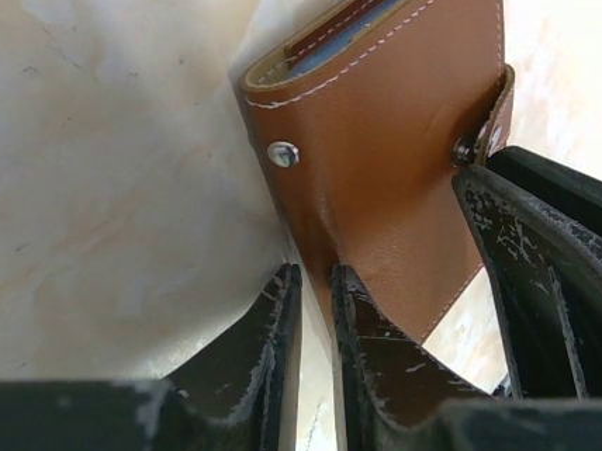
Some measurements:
**Of the two, the point at (3, 40) and the point at (208, 162), which is closest to the camera? Answer in a sentence.**
Checking the point at (3, 40) against the point at (208, 162), the one with less depth is the point at (3, 40).

**depth of the point at (9, 21)
Answer in a sentence.**
Relative to the camera, the point at (9, 21) sits at a depth of 3.4 in.

**Measure the point at (380, 358) to the point at (208, 162), straight line. Answer in a sentence.**
Going straight from the point at (380, 358) to the point at (208, 162) covers 2.1 in.

**Which is farther out, the point at (380, 358) or the point at (377, 63)? Answer in a sentence.**
Comparing the point at (380, 358) with the point at (377, 63), the object at greater depth is the point at (377, 63).

**how far away is the point at (235, 269) from the camera in this shot
Answer in a sentence.**
Looking through the camera, the point at (235, 269) is about 5.5 in away.

